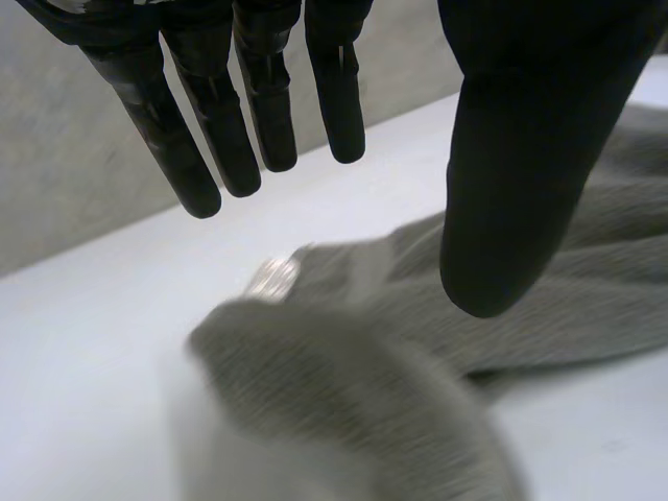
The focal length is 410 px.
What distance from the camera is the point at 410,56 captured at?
75.2 cm

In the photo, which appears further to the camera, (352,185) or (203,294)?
(352,185)

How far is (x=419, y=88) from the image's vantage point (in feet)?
2.565

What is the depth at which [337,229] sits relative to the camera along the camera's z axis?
41.3cm

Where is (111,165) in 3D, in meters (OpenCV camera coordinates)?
(-0.318, -0.126, 0.578)

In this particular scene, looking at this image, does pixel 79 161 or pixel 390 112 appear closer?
pixel 79 161

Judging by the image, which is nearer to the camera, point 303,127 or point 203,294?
point 203,294

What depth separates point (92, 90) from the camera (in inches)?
21.17

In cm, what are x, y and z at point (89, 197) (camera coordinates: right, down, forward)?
(-34.9, -8.0, 57.8)

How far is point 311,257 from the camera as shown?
0.368 meters

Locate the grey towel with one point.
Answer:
[397, 408]

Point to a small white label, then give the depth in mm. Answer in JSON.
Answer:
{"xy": [273, 278], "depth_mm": 359}

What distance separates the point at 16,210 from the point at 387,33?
0.637m

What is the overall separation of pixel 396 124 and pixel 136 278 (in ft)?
1.639

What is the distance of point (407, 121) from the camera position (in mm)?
724

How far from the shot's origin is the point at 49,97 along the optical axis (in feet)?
1.702

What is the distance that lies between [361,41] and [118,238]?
1.654 ft

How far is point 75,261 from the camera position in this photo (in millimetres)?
538

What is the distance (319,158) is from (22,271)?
1.498ft
